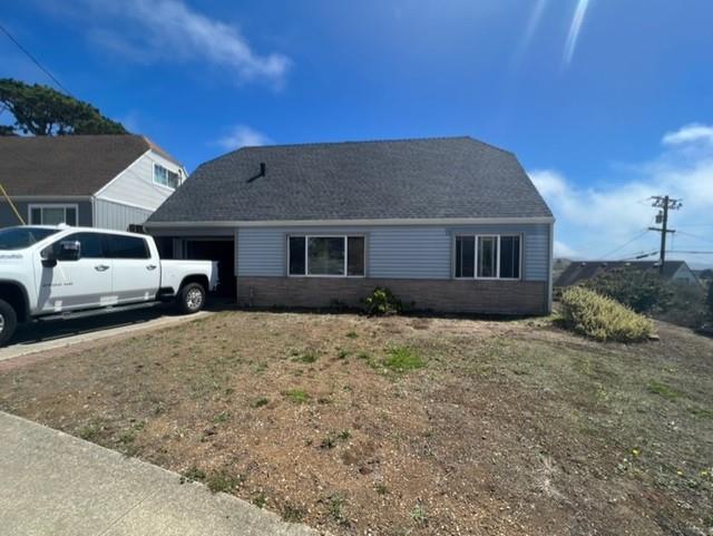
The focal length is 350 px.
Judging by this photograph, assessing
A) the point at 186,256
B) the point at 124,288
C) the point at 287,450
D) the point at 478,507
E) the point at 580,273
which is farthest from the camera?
the point at 580,273

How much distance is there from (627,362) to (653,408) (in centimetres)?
240

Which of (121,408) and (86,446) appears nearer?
(86,446)

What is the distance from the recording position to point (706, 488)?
114 inches

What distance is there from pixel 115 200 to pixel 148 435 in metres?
14.7

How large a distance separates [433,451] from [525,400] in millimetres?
1902

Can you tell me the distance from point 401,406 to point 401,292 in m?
7.37

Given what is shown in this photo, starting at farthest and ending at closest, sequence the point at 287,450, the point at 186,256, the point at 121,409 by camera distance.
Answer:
the point at 186,256 > the point at 121,409 > the point at 287,450

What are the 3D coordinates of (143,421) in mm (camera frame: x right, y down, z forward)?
(-2284, 1646, 3740)

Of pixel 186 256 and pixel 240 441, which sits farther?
pixel 186 256

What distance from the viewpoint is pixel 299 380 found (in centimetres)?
503

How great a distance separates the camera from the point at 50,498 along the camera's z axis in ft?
8.43

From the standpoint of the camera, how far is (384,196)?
12.6 m

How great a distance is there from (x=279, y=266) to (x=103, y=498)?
969 centimetres

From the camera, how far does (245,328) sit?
28.1 feet

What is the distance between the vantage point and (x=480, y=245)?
36.4 ft

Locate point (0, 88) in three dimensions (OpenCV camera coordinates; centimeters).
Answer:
(-2772, -1397, 2720)

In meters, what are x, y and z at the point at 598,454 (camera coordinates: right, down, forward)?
(2.30, 1.77, 3.32)

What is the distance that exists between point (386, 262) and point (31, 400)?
901 centimetres

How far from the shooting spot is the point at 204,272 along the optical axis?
10.8 m

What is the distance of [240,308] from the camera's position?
1176 cm

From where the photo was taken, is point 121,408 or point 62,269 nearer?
point 121,408

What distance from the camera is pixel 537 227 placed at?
10680 millimetres
